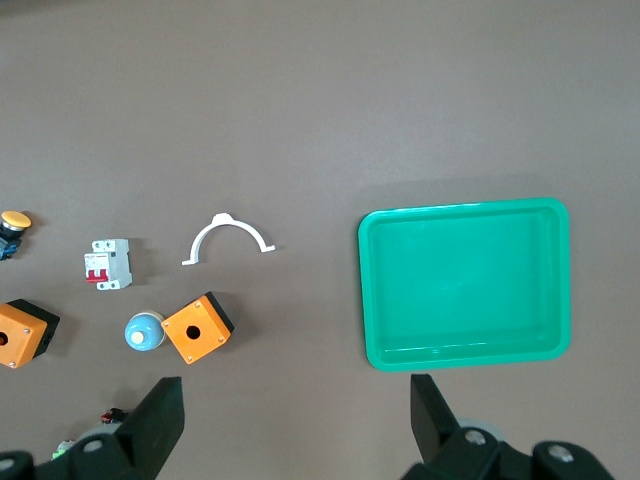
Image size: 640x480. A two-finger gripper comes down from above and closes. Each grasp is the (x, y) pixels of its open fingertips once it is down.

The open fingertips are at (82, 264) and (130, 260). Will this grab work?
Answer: Yes

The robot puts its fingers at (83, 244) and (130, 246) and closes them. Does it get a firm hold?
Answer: Yes

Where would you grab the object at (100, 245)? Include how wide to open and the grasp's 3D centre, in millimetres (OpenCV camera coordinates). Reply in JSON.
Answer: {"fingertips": [[106, 236], [112, 291]], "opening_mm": 87, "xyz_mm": [-332, 35, 600]}

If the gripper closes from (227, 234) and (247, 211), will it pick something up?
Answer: Yes

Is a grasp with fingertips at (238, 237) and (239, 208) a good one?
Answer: Yes

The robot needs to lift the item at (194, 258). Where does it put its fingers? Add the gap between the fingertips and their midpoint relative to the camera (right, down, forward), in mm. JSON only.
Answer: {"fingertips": [[221, 208], [225, 230]], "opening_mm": 36, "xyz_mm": [-160, -36, 629]}

